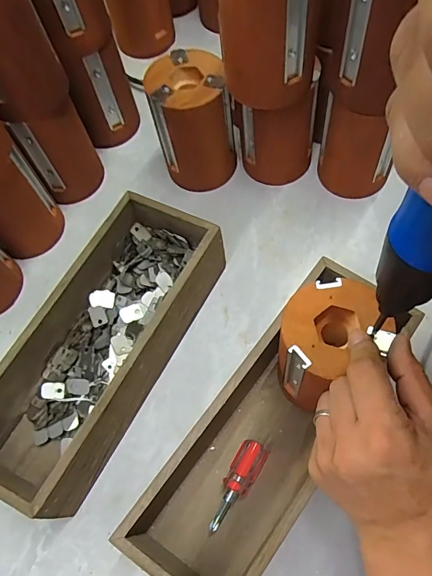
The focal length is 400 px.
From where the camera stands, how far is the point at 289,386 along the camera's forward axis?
332 millimetres

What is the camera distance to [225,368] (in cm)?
37.6

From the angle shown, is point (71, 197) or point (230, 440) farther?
point (71, 197)

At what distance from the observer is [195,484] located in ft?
1.030

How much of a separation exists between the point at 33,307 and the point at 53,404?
119 mm

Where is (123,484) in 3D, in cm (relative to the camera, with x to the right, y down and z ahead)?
(-8.4, 17.9, 33.6)

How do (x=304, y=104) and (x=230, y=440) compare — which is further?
(x=304, y=104)

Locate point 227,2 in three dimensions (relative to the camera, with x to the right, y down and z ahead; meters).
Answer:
(0.012, -0.199, 0.345)

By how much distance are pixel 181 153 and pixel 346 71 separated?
172 millimetres

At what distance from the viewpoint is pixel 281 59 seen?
36.1 cm

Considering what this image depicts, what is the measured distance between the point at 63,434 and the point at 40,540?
0.301ft

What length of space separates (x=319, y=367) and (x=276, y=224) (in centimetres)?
23.0

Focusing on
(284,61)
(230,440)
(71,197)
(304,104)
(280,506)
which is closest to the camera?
(280,506)

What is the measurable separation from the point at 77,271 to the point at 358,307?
248 mm

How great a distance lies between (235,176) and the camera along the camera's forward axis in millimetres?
496

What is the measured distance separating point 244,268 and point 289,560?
28.2cm

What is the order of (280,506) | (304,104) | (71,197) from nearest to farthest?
1. (280,506)
2. (304,104)
3. (71,197)

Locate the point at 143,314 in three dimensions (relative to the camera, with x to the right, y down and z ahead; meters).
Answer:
(-0.068, 0.031, 0.393)

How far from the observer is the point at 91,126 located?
529 millimetres

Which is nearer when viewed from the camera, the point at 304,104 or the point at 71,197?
the point at 304,104

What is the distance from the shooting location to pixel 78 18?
44.4 cm

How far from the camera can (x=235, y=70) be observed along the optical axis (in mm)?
381

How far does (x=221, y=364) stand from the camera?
0.379 meters
